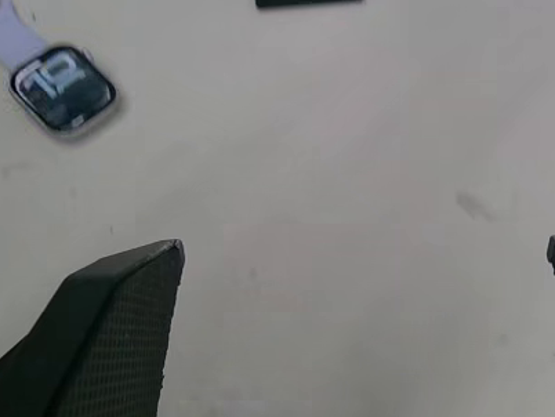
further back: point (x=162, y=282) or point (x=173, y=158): Point (x=173, y=158).
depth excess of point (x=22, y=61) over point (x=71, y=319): 19.0 centimeters.
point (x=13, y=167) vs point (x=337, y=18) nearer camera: Point (x=13, y=167).
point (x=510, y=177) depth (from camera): 22.1 centimeters.
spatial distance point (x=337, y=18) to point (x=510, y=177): 11.6 centimeters.
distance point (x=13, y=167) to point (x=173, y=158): 6.6 centimeters.
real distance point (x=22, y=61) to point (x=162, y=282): 20.8 centimeters.
